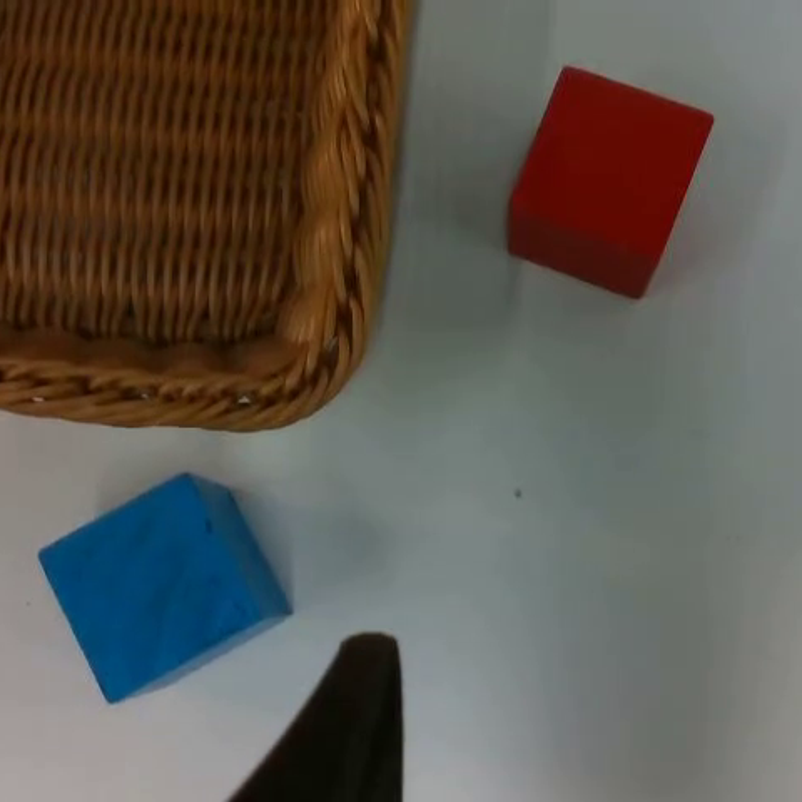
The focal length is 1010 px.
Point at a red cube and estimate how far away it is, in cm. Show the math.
Location: (607, 181)
Opposite edges: (566, 274), (639, 89)
Span in pixels = sqrt((639 - 566)**2 + (274 - 89)**2) = 199 px
True span ~ 6.3 cm
Distance = focal length * true span / span in pixels = 1010 * 6.3 / 199 = 32.0 cm
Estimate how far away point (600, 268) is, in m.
0.331
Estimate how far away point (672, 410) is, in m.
0.343
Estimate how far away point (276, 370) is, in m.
0.290
